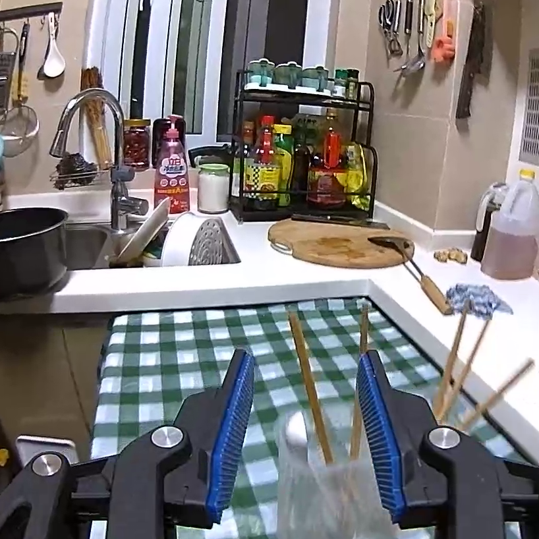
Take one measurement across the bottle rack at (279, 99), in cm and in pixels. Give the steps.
Real span ≈ 41.3 cm
Edge pixels: (233, 145), (376, 153)
Span in pixels = sqrt((376 - 233)^2 + (153 - 145)^2) = 143 px
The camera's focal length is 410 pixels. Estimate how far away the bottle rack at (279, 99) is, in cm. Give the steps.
Distance from the camera = focal length * real span / span in pixels = 410 * 41.3 / 143 = 118.4 cm
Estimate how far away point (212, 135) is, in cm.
123.8
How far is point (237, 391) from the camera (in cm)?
9.9
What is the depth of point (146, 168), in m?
1.121
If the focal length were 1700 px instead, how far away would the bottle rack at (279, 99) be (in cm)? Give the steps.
Distance from the camera = focal length * real span / span in pixels = 1700 * 41.3 / 143 = 491.0 cm
